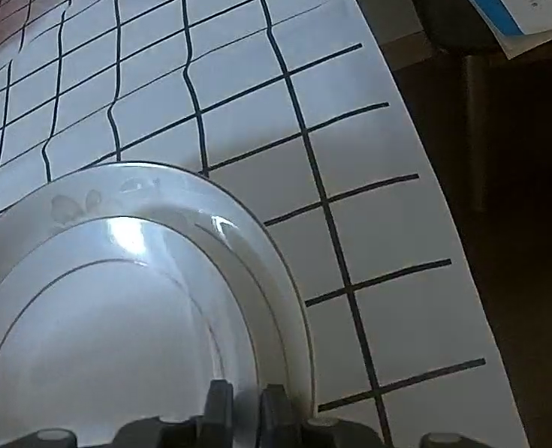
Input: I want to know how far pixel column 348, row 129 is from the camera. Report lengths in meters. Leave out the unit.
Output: 0.241
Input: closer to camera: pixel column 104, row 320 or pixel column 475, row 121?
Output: pixel column 104, row 320
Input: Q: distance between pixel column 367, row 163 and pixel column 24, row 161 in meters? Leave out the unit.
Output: 0.213
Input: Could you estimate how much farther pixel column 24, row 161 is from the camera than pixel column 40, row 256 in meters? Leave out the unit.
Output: 0.103
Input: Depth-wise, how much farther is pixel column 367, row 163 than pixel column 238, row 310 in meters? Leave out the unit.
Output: 0.070
